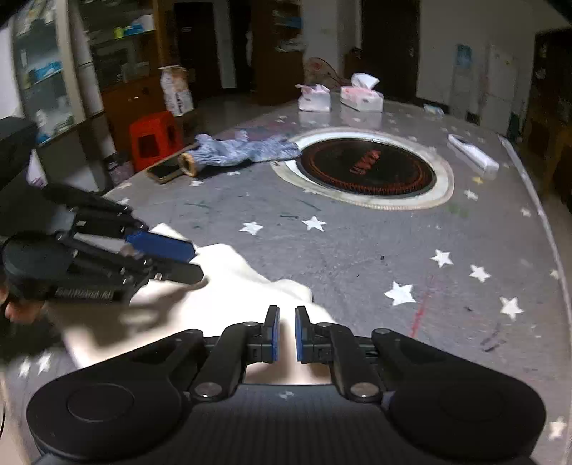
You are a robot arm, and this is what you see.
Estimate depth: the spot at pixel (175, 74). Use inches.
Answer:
Somewhere near 66.3 in.
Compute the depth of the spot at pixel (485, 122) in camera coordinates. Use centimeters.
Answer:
The depth is 289.5 cm.
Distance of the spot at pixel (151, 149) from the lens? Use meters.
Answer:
1.691 m, roughly.
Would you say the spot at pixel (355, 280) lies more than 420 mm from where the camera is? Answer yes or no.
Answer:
no
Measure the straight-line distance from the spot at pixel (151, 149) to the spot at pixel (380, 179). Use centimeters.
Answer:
Approximately 184.8 cm.
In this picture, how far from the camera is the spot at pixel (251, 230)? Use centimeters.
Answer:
About 28.6 cm.
